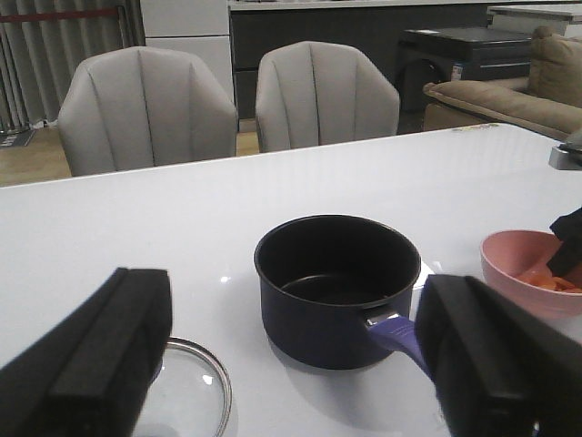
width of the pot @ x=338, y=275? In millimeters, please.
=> The pot @ x=338, y=275 measures 141 mm across.
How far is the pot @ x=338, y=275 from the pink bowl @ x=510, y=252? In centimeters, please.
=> The vector from the pot @ x=338, y=275 to the pink bowl @ x=510, y=252 has a length of 21.0 cm.
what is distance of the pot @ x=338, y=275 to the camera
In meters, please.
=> The distance between the lens and the pot @ x=338, y=275 is 0.553 m.
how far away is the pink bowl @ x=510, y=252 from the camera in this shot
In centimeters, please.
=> The depth of the pink bowl @ x=510, y=252 is 54.7 cm.
